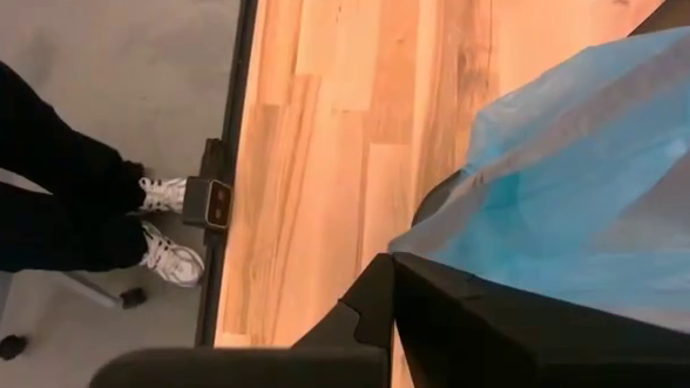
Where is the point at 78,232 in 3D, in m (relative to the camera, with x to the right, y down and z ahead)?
(-0.560, 0.082, 0.806)

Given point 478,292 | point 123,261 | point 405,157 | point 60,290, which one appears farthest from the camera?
point 60,290

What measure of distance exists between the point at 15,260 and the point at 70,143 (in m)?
0.26

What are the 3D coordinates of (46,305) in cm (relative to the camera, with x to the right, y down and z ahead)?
(-89.5, 33.5, 114.6)

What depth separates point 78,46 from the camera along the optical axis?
1356 millimetres

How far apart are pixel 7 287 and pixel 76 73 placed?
2.385 ft

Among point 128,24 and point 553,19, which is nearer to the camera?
point 553,19

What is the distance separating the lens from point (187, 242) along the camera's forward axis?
1190mm

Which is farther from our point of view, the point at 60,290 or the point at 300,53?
the point at 60,290

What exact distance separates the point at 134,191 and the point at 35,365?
59.9 cm

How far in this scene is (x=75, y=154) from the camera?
2.778ft

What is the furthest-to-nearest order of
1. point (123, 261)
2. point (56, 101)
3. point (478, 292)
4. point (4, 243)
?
point (56, 101), point (123, 261), point (4, 243), point (478, 292)

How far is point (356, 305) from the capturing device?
0.07m

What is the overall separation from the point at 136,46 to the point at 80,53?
0.680ft

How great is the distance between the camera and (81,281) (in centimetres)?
106.8

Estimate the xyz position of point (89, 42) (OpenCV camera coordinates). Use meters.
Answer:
(-0.892, -0.529, 1.353)

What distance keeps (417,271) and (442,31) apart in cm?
39.4

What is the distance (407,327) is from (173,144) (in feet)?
4.31

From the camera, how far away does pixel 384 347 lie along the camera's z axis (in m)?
0.06

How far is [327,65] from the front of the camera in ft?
1.38

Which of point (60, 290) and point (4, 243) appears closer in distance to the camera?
point (4, 243)

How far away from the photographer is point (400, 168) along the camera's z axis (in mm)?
393

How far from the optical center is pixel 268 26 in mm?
437
